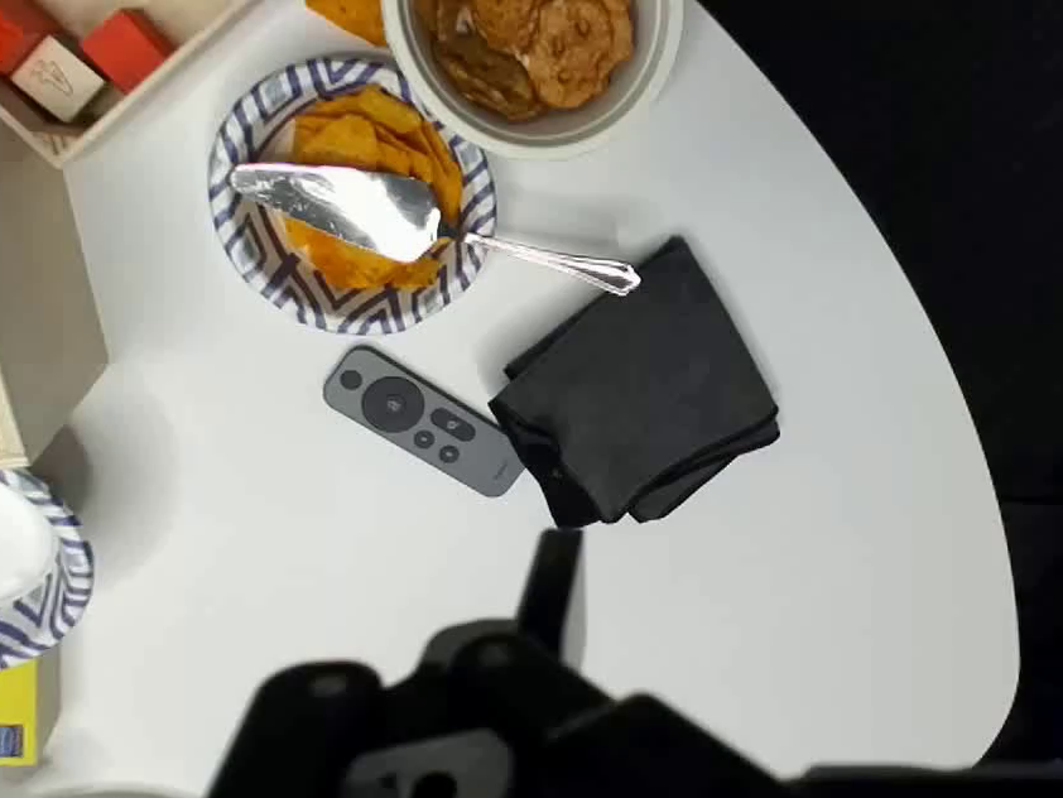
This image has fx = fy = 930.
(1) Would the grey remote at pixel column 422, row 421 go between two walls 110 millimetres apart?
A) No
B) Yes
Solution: B
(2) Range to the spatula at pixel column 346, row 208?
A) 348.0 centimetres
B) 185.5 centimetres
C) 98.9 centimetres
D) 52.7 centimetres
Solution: D
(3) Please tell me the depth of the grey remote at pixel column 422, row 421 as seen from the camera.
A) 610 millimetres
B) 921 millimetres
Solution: A
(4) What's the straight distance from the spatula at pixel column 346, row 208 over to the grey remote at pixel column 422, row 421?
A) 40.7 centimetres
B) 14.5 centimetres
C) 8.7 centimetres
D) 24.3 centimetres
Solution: B
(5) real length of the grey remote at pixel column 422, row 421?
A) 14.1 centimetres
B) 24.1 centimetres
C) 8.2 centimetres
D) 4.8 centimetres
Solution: A
